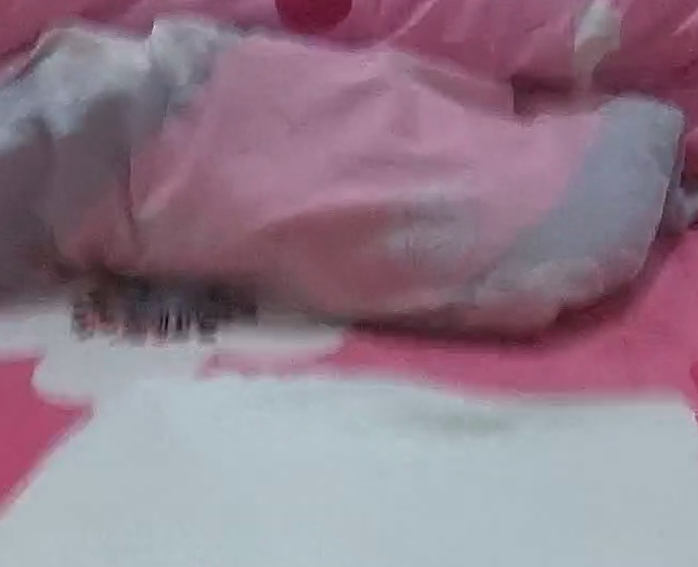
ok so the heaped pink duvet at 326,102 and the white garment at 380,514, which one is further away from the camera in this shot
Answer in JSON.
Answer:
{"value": "heaped pink duvet"}
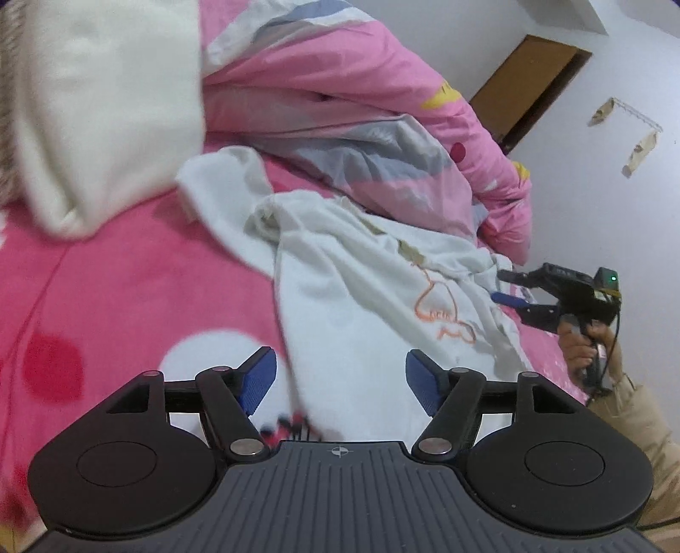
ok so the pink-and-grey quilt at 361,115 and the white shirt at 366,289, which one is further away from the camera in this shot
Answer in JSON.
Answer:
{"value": "pink-and-grey quilt"}
